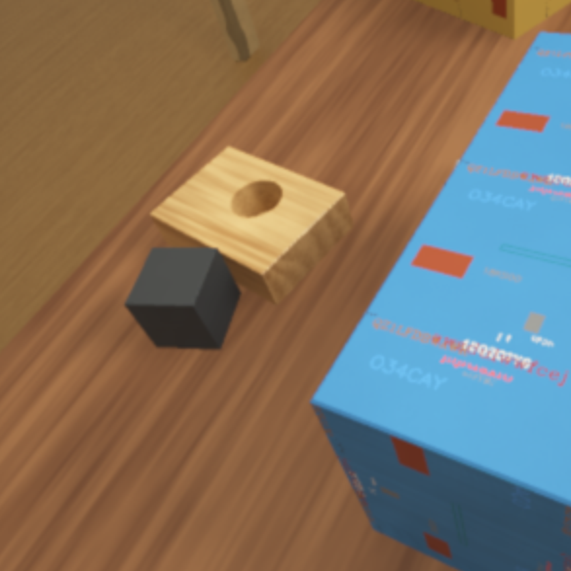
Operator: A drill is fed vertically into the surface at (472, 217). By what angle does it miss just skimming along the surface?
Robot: 90 deg
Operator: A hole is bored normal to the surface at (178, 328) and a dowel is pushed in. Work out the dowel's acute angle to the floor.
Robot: 0 deg
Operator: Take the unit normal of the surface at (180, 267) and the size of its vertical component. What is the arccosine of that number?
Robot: 0 deg
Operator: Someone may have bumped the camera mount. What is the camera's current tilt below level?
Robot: 46 deg
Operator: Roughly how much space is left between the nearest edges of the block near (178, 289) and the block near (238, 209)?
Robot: 4 millimeters
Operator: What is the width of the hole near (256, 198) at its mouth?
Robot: 27 millimeters
